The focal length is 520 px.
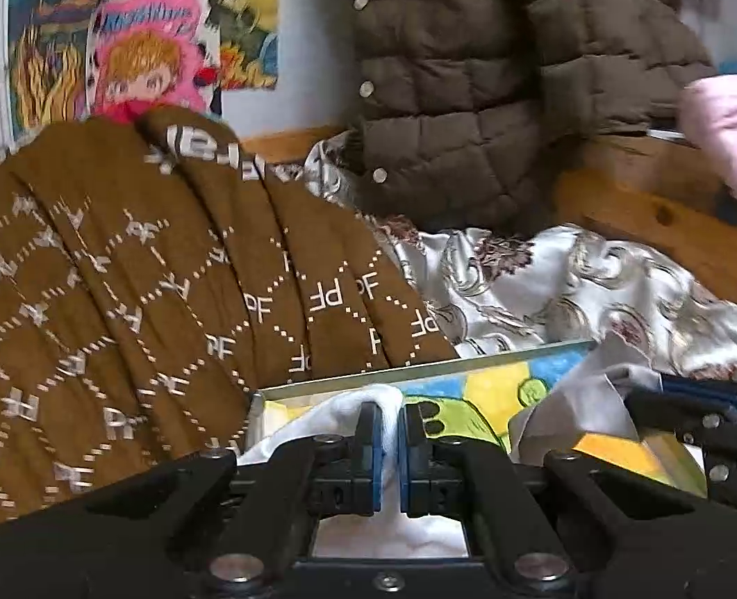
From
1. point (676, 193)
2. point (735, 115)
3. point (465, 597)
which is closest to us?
point (465, 597)

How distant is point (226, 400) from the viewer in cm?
46.5

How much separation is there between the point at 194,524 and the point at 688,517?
7.6 centimetres

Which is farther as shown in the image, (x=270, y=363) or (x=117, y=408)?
(x=270, y=363)

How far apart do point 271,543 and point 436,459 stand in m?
0.051

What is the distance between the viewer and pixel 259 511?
0.245 ft

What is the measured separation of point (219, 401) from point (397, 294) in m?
0.208

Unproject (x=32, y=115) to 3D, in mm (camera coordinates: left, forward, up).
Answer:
(608, 755, 327)

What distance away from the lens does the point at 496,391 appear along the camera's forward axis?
1.670ft

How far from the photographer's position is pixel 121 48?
78.6 cm

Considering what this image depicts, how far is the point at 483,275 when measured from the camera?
0.652 m

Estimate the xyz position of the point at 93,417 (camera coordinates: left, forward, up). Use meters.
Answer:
(0.223, 0.374, -0.095)

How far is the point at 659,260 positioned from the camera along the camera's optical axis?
0.537m

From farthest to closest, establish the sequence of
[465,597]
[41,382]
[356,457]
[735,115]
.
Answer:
[735,115] > [41,382] > [356,457] > [465,597]

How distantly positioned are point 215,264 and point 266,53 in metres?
0.606

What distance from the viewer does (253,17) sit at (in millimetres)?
884

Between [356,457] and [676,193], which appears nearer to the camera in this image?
[356,457]

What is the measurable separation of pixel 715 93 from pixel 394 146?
0.456 meters

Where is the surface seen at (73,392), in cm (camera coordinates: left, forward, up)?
(24.6, 38.2, -7.8)

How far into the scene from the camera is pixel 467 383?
1.695ft

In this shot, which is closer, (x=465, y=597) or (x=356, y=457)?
(x=465, y=597)

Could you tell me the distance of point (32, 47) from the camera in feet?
2.310
